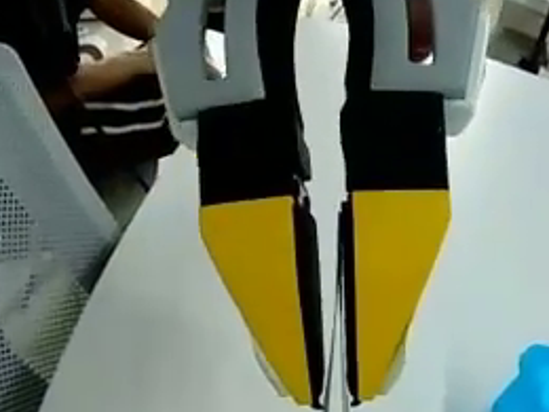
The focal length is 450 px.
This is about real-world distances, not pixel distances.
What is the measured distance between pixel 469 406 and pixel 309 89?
366 mm

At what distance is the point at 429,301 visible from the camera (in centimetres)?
26.7

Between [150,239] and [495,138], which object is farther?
[495,138]

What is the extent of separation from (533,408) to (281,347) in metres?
0.145

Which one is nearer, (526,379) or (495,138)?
(526,379)

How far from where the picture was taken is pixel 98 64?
0.730m

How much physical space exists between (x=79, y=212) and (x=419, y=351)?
0.232 metres

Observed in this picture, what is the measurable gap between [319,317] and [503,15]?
2944 mm

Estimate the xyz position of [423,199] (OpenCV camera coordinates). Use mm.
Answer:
(30, -2, 88)

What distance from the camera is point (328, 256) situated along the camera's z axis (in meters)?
0.293

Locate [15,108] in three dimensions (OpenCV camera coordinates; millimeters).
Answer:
(-154, -65, 232)

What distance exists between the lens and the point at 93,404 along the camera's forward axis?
8.04 inches

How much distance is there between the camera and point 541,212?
0.352 m

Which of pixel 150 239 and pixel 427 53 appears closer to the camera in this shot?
pixel 427 53

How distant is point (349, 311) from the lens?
8.8 cm

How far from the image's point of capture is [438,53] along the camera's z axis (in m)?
0.092

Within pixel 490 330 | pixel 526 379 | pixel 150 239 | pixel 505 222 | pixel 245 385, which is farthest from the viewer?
pixel 505 222

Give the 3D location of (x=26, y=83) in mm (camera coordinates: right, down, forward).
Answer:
(-150, -81, 235)

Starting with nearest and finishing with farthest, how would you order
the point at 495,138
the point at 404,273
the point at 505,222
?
the point at 404,273
the point at 505,222
the point at 495,138

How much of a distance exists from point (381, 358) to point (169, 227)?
9.42 inches

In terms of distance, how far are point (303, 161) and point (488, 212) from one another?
298mm

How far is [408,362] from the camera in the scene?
23.2cm

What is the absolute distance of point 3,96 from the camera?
225 mm
